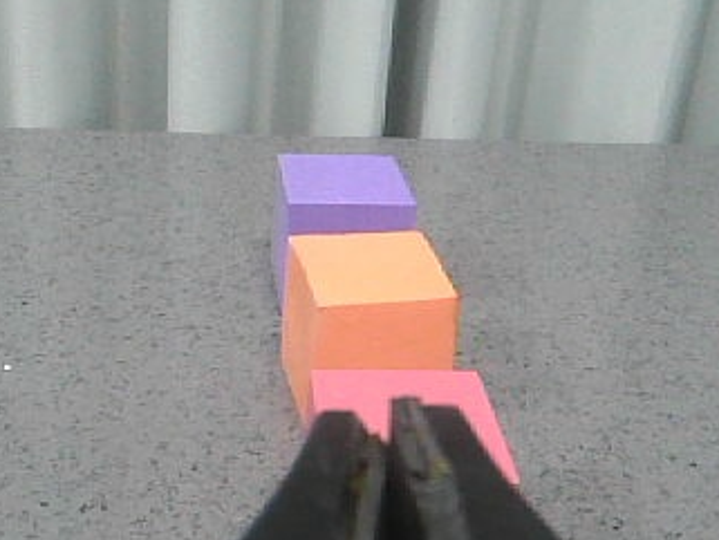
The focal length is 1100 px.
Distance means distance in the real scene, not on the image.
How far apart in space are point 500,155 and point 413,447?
64.2 centimetres

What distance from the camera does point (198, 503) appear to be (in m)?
0.406

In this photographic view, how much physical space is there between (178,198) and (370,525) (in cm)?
54.5

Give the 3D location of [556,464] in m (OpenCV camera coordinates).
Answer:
(0.079, 0.078, 0.444)

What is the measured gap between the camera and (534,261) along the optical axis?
60.2 cm

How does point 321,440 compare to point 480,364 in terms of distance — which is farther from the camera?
point 480,364

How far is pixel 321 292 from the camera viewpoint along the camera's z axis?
1.403ft

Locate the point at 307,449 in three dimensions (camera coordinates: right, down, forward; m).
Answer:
(-0.005, 0.018, 0.110)

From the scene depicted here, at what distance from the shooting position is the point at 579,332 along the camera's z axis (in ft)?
1.765

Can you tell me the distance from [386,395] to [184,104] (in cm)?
40.3

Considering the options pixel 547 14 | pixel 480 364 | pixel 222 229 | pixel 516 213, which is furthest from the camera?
pixel 547 14

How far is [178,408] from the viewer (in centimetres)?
45.6

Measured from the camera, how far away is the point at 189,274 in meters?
0.556

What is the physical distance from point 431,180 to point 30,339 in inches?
11.33

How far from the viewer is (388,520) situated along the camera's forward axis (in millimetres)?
116

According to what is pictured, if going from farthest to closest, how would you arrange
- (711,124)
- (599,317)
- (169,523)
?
(711,124), (599,317), (169,523)

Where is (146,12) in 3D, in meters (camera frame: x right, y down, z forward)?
(-0.138, -0.167, 0.709)

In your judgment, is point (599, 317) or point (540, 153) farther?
point (540, 153)

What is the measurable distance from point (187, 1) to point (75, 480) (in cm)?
37.0

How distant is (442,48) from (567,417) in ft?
1.129

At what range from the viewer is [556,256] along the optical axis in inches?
23.99

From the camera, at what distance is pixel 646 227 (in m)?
0.655

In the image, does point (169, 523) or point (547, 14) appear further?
point (547, 14)
